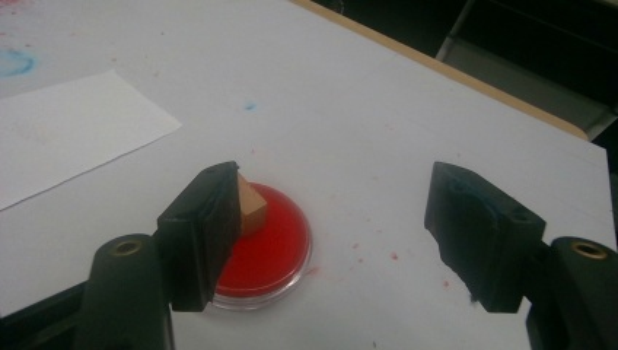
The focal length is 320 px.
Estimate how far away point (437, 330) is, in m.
0.184
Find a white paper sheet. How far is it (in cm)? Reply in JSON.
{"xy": [73, 124], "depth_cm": 23.2}
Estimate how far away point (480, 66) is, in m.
1.500
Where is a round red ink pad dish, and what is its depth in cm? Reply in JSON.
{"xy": [271, 253], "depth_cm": 18.0}
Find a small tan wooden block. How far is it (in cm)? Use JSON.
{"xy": [254, 204], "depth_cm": 17.5}
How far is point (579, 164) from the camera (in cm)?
35.5
